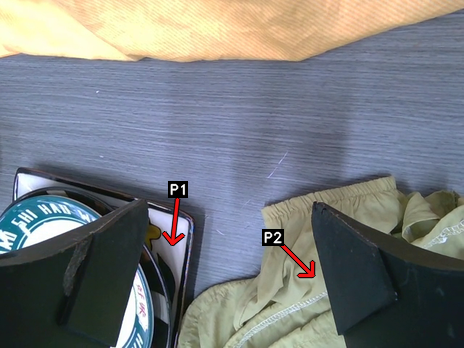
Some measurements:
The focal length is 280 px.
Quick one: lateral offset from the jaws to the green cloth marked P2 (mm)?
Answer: 57 mm to the right
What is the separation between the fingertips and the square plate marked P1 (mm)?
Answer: roughly 128 mm
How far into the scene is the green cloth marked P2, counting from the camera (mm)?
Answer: roughly 194 mm
